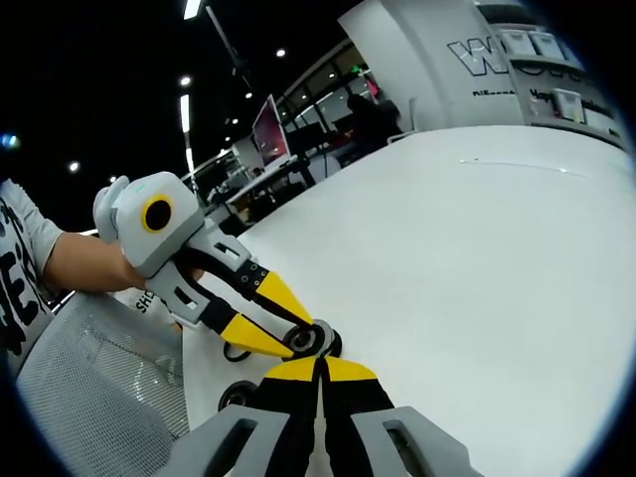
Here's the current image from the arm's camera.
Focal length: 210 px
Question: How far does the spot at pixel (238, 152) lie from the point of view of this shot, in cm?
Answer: 442.4 centimetres

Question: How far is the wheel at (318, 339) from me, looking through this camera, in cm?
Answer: 13.3 centimetres

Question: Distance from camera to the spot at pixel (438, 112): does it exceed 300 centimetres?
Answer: No

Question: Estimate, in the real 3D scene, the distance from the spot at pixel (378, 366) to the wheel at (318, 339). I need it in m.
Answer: 0.044 metres

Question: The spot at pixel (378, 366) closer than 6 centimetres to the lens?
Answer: No

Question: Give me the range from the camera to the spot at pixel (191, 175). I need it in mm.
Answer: 4047 millimetres

